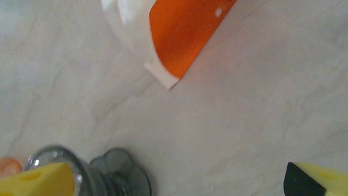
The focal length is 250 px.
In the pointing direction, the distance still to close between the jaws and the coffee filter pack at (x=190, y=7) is 5 in.
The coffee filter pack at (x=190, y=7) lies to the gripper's right.
